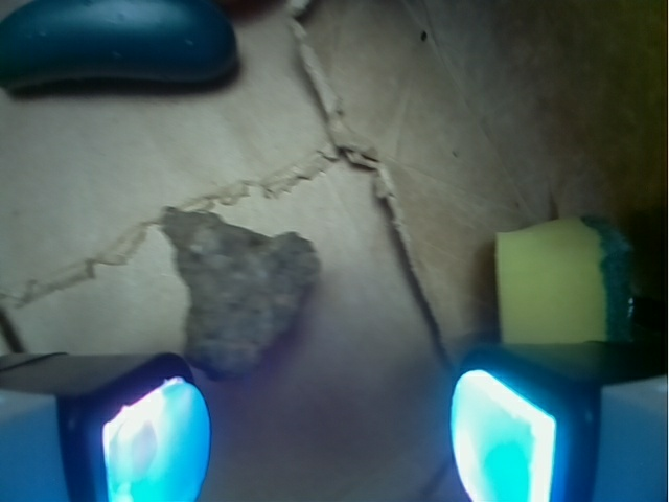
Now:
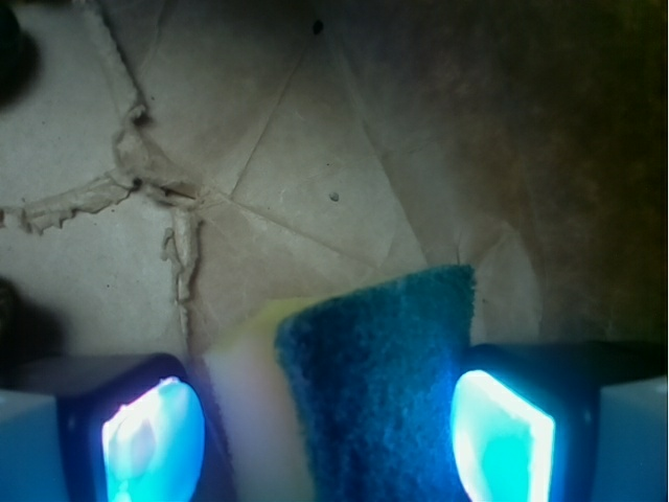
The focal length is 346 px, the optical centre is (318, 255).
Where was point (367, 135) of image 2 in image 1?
[468, 109]
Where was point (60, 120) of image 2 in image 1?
[279, 117]
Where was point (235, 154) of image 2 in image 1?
[392, 130]
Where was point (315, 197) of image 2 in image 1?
[443, 154]
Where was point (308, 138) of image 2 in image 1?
[433, 115]
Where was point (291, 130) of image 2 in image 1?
[421, 110]
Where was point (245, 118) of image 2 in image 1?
[393, 105]
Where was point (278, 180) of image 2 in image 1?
[420, 145]
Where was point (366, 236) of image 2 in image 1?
[478, 178]
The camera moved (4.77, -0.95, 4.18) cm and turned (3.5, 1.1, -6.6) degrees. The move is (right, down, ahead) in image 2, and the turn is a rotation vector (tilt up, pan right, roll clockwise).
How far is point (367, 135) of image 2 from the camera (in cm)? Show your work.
Match in image 1: (468, 109)
Lens distortion: small
With the camera's turn undone = (468, 109) rotated by (-3.5, -1.1, 6.6) degrees = (471, 151)
Shift in x = 471 − 367 = 104 px
Pixels from centre = 471 − 318 = 153 px
Depth = (focal length × move right − pixels from centre × move ahead) / shift = (346 × 4.77 − 153 × 4.18) / 104 = (1650.42 − 639.54) / 104 = 1010.88 / 104 = 9.7 cm
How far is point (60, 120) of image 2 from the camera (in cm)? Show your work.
Match in image 1: (279, 117)
Lens distortion: too large to triangulate
Depth by eye ≈ 7.2 cm
